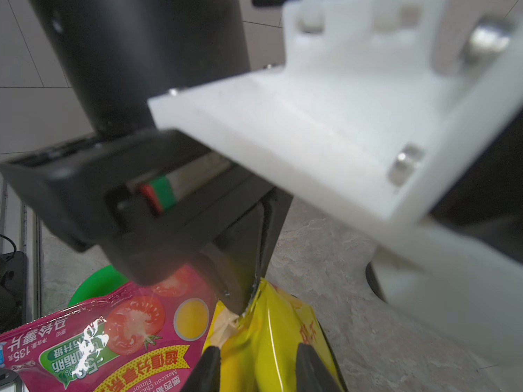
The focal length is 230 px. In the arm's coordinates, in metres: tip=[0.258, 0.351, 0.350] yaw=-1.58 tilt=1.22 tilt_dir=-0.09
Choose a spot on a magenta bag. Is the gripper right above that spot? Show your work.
Magenta bag: at (106, 358)
Where the gripper would land: (259, 355)
Offset right in the picture ≈ -0.107 m
Offset up in the picture ≈ 0.032 m
Picture right, in the arm's axes = (cos(yaw), sin(yaw)) = (cos(-1.58), sin(-1.58)) = (-0.009, -1.000)
Picture up, in the arm's axes = (-sin(yaw), cos(yaw)) = (1.000, -0.009)
Move = offset right * picture right + offset up * picture up = -0.107 * (-0.009, -1.000) + 0.032 * (1.000, -0.009) = (0.033, 0.107) m
Target = tip + move = (0.258, 0.351) + (0.033, 0.107) = (0.291, 0.458) m
Distance to move = sqrt(0.033^2 + 0.107^2) = 0.112 m
Lined up (within 0.02 m)? 0.112 >= 0.02, so no
